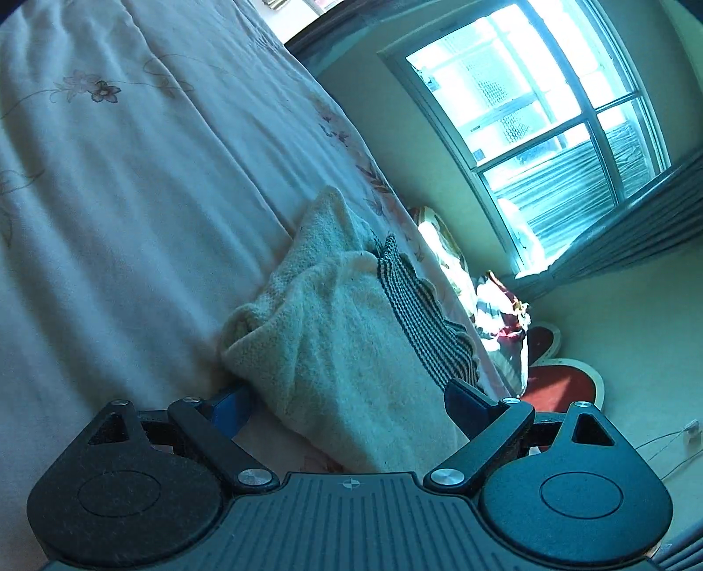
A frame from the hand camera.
Find the distance between the spot at 385,147 and the camera. Give it in inches.
67.8 inches
what's the real distance the spot at 376,392 to the spot at 416,286
Give it in inches.
7.4 inches
Which is more close to camera, the spot at 495,189 or the spot at 232,265?
The spot at 232,265
How much more distant than the spot at 416,286 is the spot at 463,90? Give it in inches.
48.0 inches
Depth-wise, the spot at 274,352 or the spot at 376,392: which comes first?
The spot at 274,352
